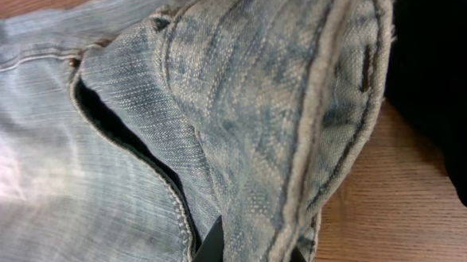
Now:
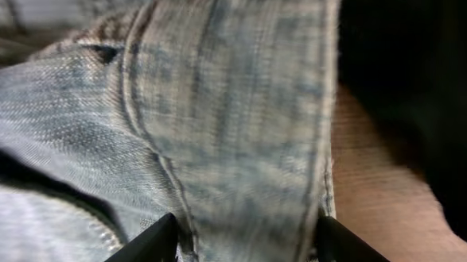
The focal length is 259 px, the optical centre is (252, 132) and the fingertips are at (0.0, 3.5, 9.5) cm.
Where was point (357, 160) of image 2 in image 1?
[396, 156]
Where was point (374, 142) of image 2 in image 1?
[408, 143]
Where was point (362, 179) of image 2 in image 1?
[398, 170]
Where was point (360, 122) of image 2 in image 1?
[399, 128]
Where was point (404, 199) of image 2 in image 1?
[429, 188]
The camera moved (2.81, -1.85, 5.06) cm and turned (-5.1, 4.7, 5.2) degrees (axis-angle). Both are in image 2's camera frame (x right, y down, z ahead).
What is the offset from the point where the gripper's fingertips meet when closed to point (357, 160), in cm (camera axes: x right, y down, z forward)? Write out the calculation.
Match in image 1: (396, 156)
Lens distortion: small
Corrected for the turn = (396, 156) rotated by (5.1, -4.7, -5.2) degrees = (370, 121)
Parallax in y = 121 - 160 = -39 px
Pixels from centre = 121 - 132 = -11 px
Depth = (focal length · move down - pixels from centre · move ahead) / parallax = (259 · (-1.85) - (-11) · 5.06) / (-39) = (-479.15 - (-55.66)) / (-39) = -423.49 / (-39) = 10.9 cm
Right of the camera = (x - centre x) · depth / focal length = (357 - 252) · 10.9 / 259 = 4.4 cm
Down from the camera = (y - centre y) · depth / focal length = (160 - 132) · 10.9 / 259 = 1.2 cm
Offset = (right, down, depth) - fingertips = (4.4, 1.2, 10.9) - (0.0, 3.5, 9.5) = (4.4, -2.3, 1.4) cm
Would closing now pinch that exact spot? no
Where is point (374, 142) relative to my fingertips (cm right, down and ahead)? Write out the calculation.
Match in image 1: (408, 143)
Lens distortion: small
Corrected for the turn = (408, 143) rotated by (5.1, -4.7, -5.2) degrees = (380, 107)
Parallax in y = 107 - 142 = -35 px
Pixels from centre = 107 - 132 = -25 px
Depth = (focal length · move down - pixels from centre · move ahead) / parallax = (259 · (-1.85) - (-25) · 5.06) / (-35) = (-479.15 - (-126.5)) / (-35) = -352.65 / (-35) = 10.1 cm
Right of the camera = (x - centre x) · depth / focal length = (374 - 252) · 10.1 / 259 = 4.8 cm
Down from the camera = (y - centre y) · depth / focal length = (142 - 132) · 10.1 / 259 = 0.4 cm
Offset = (right, down, depth) - fingertips = (4.8, 0.4, 10.1) - (0.0, 3.5, 9.5) = (4.8, -3.1, 0.6) cm
Would closing now pinch that exact spot? no
